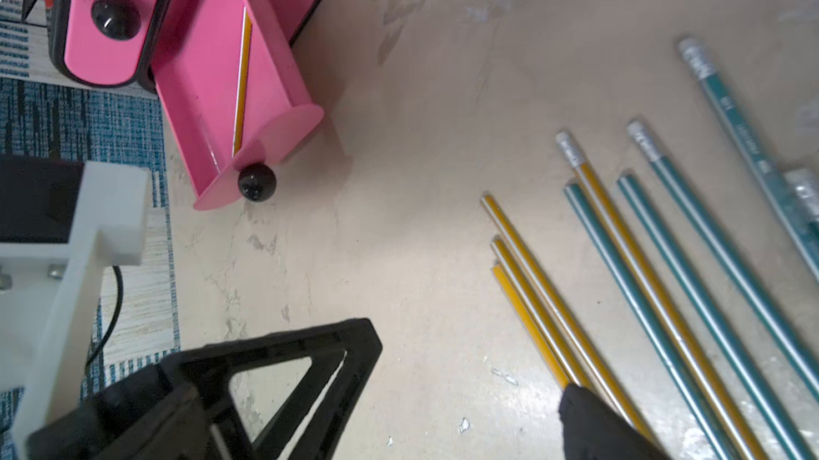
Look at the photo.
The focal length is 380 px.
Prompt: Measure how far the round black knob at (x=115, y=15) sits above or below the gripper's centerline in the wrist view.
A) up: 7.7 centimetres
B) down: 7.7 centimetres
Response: A)

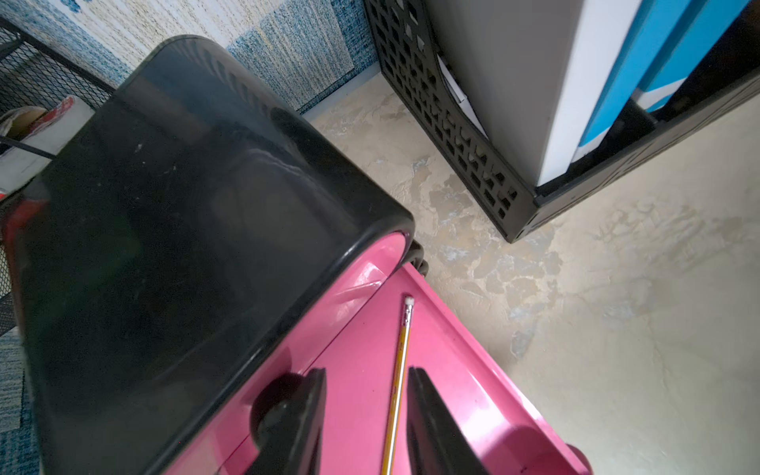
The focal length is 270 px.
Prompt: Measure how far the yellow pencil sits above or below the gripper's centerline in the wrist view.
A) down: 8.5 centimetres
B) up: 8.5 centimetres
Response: A)

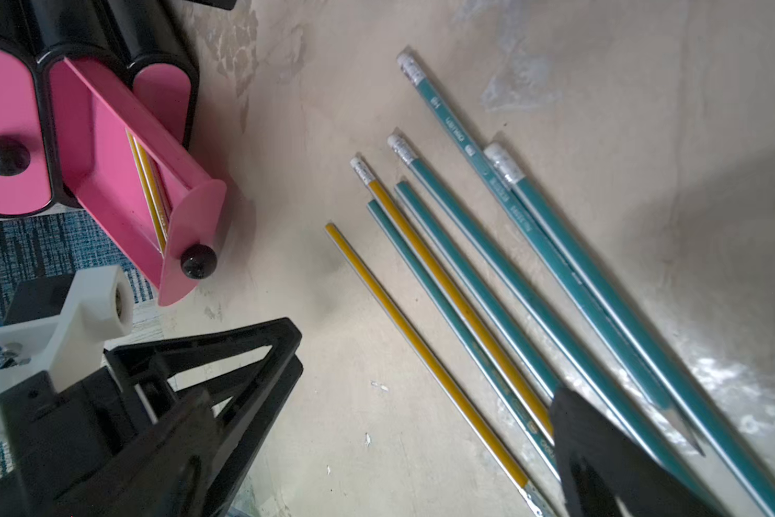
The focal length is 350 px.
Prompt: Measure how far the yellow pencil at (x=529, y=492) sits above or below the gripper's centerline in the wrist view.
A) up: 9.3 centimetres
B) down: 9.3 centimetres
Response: B)

